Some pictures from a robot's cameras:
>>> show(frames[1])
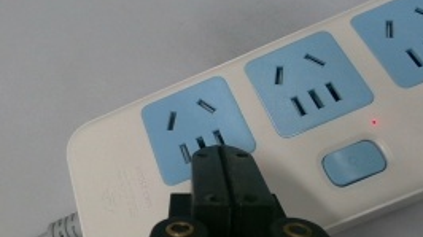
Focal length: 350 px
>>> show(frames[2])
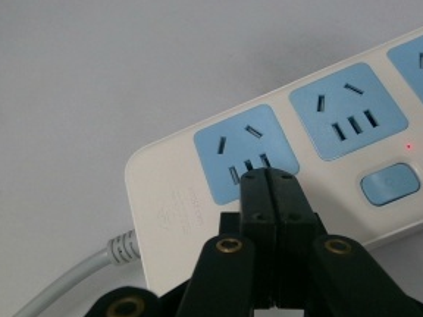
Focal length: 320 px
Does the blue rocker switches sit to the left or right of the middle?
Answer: Right.
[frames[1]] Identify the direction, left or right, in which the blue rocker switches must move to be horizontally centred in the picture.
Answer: Left.
